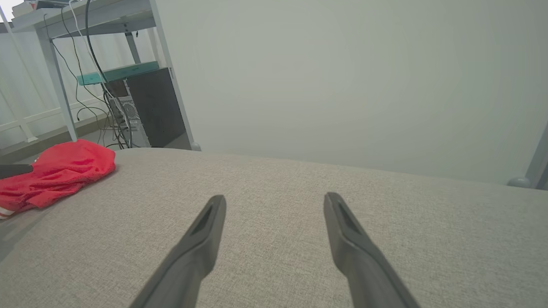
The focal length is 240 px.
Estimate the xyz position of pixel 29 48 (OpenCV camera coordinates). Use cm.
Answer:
(-199.5, -86.5, 197.8)

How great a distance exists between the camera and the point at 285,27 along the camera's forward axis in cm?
62.3

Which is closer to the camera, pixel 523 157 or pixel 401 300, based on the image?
pixel 401 300

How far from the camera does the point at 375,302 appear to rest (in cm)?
5.9

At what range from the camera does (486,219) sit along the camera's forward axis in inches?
9.26

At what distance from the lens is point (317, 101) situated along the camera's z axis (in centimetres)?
66.1

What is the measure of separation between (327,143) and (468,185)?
406mm

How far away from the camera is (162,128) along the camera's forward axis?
5.586ft

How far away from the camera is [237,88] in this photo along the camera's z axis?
2.474 ft

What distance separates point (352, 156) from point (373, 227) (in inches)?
18.10

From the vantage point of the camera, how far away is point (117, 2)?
89.2cm

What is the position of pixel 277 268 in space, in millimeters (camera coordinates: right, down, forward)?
(3, 97, 199)

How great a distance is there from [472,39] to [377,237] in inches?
18.86

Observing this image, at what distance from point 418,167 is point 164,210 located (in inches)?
23.09

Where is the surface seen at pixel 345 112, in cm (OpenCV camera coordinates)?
(18.2, -10.4, 63.8)

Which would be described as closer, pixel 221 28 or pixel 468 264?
pixel 468 264

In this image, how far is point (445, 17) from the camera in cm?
48.2

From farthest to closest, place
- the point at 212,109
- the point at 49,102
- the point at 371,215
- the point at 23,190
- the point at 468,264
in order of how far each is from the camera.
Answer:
the point at 49,102 → the point at 212,109 → the point at 23,190 → the point at 371,215 → the point at 468,264

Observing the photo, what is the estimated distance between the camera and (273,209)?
27.9cm

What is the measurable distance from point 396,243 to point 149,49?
3261 mm

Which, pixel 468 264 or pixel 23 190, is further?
pixel 23 190

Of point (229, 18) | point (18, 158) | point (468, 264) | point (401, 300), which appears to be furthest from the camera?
point (18, 158)

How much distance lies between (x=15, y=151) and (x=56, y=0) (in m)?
1.431
